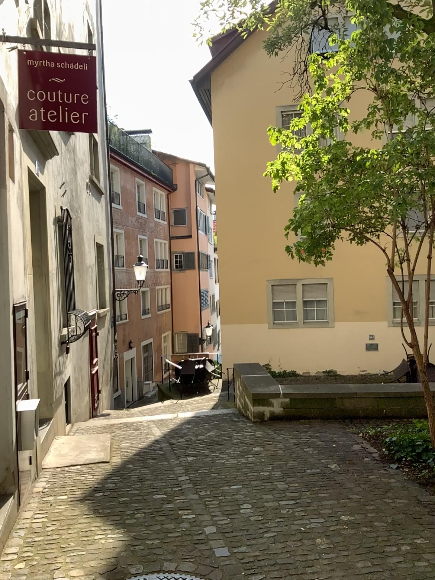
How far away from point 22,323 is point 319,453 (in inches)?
123

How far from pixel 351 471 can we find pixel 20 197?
3.59m

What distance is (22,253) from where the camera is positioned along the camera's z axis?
11.7 feet

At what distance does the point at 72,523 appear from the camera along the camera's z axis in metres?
3.31

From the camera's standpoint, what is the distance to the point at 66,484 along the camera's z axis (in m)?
4.10

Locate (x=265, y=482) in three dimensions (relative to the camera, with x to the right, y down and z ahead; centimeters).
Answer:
(39, 163, 408)

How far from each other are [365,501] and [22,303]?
2.95 metres

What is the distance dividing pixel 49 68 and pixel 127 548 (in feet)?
9.56

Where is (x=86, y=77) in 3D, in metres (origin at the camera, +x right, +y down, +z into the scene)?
(-0.80, -1.28, 2.93)

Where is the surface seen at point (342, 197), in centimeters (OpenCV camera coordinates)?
(111, -82, 435)

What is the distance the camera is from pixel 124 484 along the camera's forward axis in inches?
160

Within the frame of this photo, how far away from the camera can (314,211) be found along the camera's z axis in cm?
483

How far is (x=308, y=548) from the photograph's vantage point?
290cm

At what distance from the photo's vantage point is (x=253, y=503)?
364 cm

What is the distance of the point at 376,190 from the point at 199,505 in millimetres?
2801

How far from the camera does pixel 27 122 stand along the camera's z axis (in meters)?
2.86

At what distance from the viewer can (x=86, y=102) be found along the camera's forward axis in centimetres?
292
